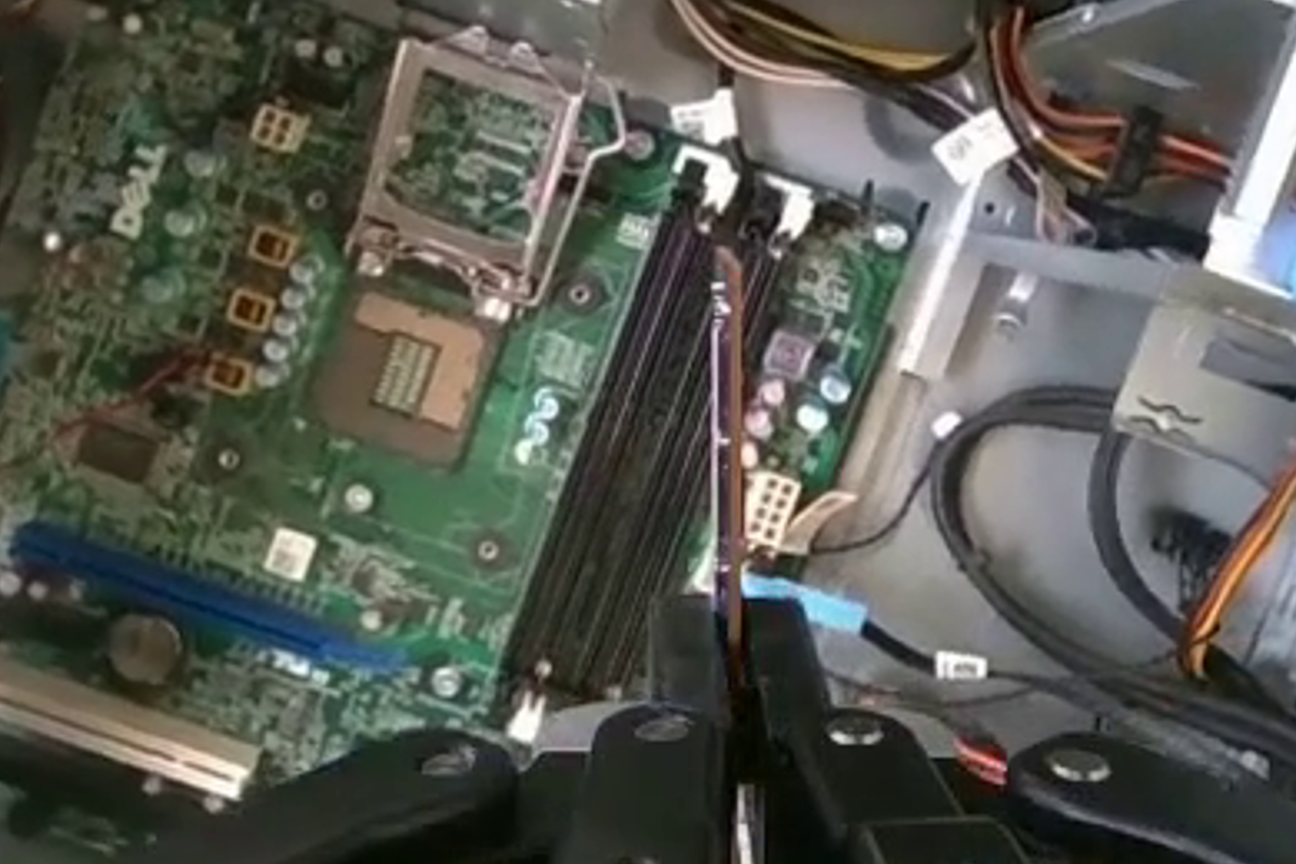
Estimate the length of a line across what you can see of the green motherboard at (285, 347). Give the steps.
True span ≈ 19.9 cm
Endpoints: (159, 712), (395, 31)
Span in pixels = √((395 - 159)² + (712 - 31)²) = 721 px
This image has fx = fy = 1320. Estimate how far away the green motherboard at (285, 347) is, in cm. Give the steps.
Distance = focal length × true span / span in pixels = 1320 × 19.9 / 721 = 36.4 cm
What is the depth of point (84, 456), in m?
0.358
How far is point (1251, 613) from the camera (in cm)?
38.5
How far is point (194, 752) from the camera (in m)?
0.351
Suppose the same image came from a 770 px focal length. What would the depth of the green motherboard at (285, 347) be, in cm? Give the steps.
Distance = focal length × true span / span in pixels = 770 × 19.9 / 721 = 21.3 cm
